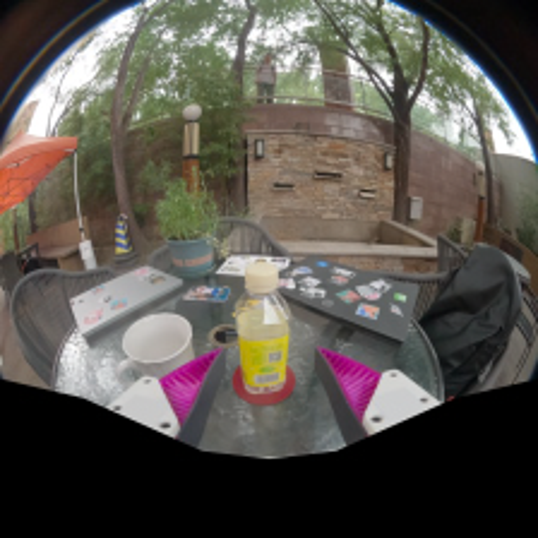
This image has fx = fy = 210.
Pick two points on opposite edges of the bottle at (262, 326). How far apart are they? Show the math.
True size ≈ 5.4 cm
Edge pixels: (236, 330), (286, 323)
Size in the image = √((286 - 236)² + (330 - 323)²) = 50 px
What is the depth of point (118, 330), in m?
0.333
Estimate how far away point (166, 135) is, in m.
2.288
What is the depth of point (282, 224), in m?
3.290
